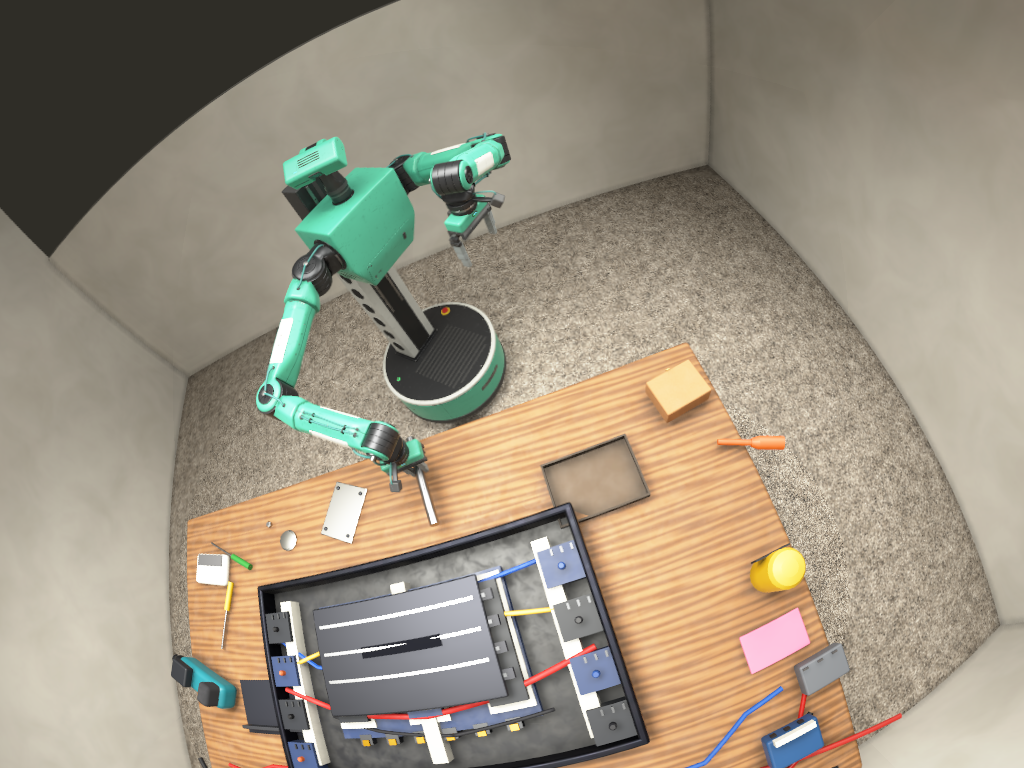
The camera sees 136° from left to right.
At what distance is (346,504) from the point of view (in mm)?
1165

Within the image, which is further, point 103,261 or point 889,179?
point 103,261

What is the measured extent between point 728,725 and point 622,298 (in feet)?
6.504

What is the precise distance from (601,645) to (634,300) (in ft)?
5.794

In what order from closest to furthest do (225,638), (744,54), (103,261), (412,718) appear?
(412,718), (225,638), (744,54), (103,261)

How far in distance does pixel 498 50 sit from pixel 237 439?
109.81 inches

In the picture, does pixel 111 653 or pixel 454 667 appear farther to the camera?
pixel 111 653

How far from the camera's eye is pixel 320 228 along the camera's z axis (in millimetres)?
1143

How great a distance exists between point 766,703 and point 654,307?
186.7 cm

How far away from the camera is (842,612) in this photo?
1.216 meters

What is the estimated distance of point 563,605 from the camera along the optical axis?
33.86 inches

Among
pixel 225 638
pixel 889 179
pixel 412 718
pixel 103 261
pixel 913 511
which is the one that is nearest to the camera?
pixel 412 718

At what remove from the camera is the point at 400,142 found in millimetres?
2062

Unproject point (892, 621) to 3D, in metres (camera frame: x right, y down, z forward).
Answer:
(1.594, 0.995, 1.107)

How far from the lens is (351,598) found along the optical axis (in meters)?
1.025

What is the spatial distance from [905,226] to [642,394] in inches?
58.61

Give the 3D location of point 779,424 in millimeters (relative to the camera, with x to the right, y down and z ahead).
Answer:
(1204, 182, 1683)

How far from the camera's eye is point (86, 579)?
4.603ft

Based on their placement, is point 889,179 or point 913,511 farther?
point 913,511

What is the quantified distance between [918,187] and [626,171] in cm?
187.5

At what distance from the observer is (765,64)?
1537 mm

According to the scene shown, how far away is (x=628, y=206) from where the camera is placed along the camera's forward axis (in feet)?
8.455

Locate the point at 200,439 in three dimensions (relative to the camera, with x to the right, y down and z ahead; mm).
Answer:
(-2248, 401, 2539)
